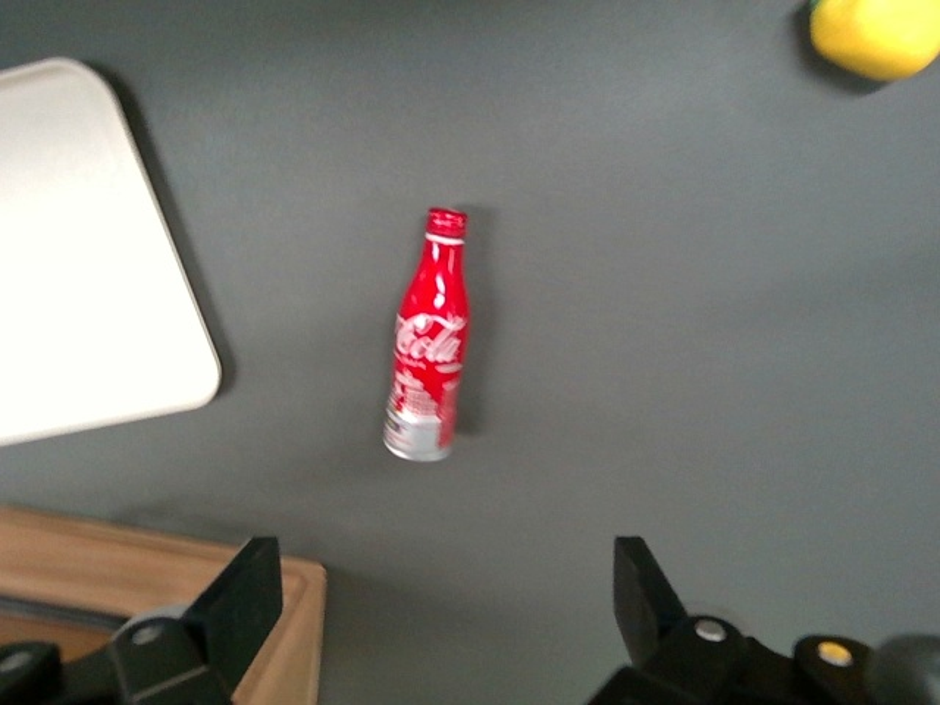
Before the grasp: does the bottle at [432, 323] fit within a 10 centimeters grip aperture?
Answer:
yes
